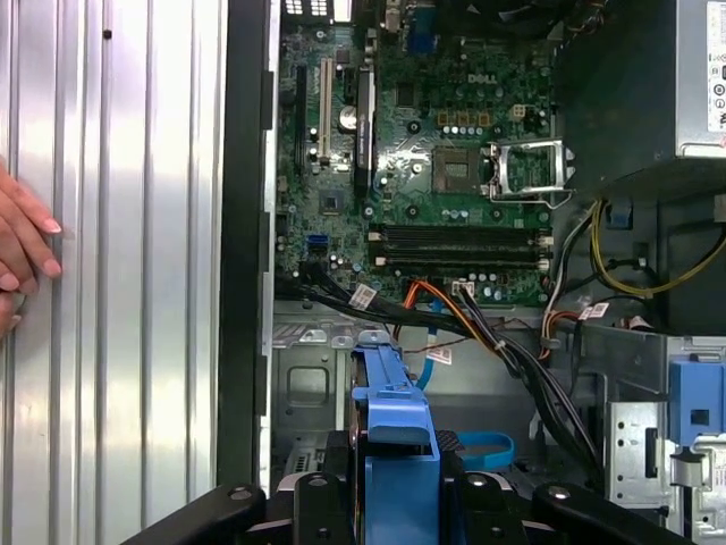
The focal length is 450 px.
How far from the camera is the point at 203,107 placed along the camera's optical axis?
0.410m

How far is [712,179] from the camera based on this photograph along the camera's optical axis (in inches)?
12.28

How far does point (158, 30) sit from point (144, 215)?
0.171 m

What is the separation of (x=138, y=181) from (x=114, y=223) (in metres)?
0.044

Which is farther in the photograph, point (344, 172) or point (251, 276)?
point (344, 172)

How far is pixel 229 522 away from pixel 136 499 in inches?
14.90

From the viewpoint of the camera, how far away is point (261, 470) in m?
0.239

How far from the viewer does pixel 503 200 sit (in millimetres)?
401

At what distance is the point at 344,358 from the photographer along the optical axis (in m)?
0.406

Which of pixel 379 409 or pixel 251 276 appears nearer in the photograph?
pixel 379 409

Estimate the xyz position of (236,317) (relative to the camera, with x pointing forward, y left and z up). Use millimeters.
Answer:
(233, 65, -20)

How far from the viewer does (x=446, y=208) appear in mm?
399

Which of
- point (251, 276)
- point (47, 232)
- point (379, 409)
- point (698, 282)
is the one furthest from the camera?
point (47, 232)

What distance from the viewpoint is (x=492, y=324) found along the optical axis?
401 millimetres

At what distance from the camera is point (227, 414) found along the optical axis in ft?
0.760

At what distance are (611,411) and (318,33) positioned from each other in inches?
14.68

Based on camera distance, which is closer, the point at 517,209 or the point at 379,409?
the point at 379,409

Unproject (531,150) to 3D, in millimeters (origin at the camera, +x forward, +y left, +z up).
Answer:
(403, -154, 116)

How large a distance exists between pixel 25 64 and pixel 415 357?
0.433m

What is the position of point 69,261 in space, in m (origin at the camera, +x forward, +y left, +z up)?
(0.402, 0.263, 0.016)

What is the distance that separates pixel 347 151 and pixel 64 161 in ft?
0.846

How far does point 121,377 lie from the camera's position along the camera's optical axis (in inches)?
15.83

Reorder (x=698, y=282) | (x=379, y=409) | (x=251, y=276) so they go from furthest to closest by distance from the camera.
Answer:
1. (x=698, y=282)
2. (x=251, y=276)
3. (x=379, y=409)
